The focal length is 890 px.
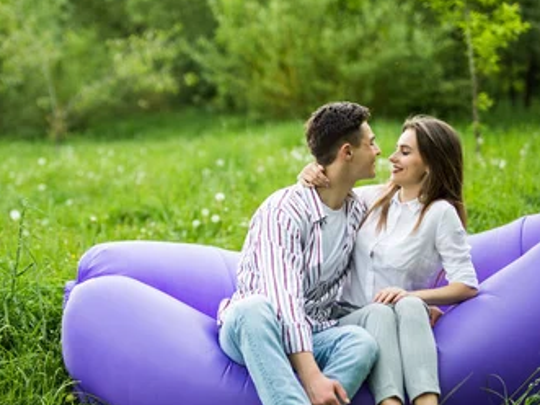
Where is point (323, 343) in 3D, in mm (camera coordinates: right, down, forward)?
(197, 518, 3281)

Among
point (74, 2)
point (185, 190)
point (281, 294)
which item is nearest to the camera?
point (281, 294)

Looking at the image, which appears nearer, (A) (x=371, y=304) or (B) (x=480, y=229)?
(A) (x=371, y=304)

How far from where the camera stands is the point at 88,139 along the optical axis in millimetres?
14870

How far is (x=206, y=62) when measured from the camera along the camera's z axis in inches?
575

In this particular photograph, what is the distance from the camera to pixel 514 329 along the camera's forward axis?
3.33 metres

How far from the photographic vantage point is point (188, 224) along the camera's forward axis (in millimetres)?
5915

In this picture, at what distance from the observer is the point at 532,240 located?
12.8ft

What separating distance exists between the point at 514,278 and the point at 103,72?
14.0 m

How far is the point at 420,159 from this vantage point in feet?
11.8

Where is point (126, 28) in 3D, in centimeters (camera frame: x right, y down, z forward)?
(-347, -419, 2161)

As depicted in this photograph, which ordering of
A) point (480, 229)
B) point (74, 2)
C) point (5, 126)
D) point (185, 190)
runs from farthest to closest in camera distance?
point (74, 2) > point (5, 126) > point (185, 190) > point (480, 229)

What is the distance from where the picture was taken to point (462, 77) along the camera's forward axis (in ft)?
45.6

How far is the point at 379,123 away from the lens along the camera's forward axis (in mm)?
10713

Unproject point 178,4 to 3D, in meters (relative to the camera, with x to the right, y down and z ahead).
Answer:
(-1.74, -3.75, 17.04)

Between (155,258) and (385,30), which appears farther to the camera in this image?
(385,30)

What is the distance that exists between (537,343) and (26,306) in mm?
2121

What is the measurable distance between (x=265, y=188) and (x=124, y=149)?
468cm

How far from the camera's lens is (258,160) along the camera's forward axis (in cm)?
776

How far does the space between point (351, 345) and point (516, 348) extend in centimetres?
62

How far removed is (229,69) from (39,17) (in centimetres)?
378

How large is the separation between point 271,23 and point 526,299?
9.89 meters

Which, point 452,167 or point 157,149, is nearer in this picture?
point 452,167
